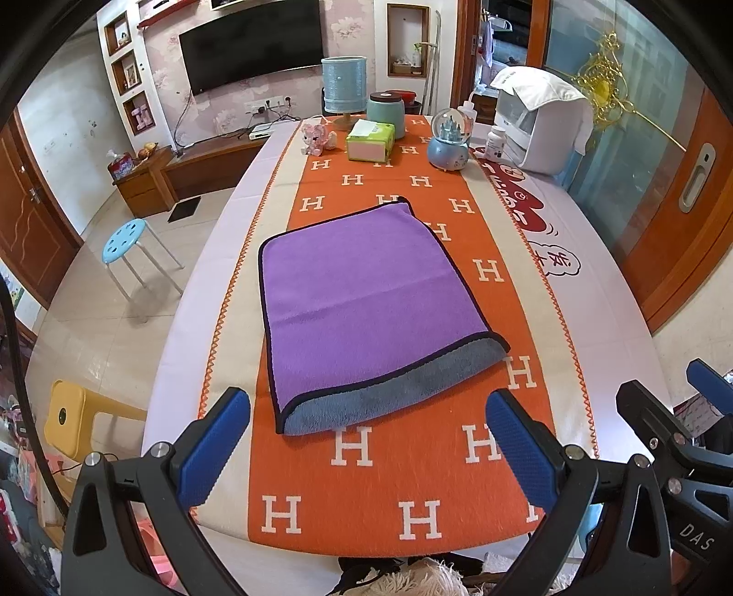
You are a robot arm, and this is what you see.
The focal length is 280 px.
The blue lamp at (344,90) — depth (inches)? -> 25.2
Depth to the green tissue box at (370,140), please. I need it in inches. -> 22.7
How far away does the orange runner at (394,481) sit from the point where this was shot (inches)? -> 10.3
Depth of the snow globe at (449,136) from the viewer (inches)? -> 21.3
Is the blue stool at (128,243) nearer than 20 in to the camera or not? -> no
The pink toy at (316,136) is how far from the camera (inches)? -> 24.5
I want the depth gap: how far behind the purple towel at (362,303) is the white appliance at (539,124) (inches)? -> 3.8
